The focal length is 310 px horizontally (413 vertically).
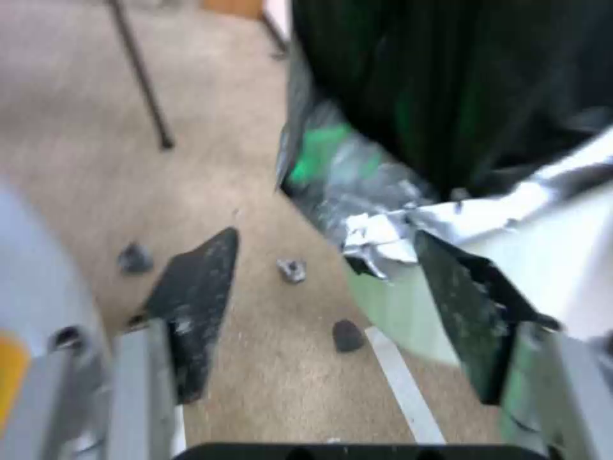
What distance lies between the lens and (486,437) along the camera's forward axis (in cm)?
54.6

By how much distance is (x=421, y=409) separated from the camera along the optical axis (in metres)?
0.543
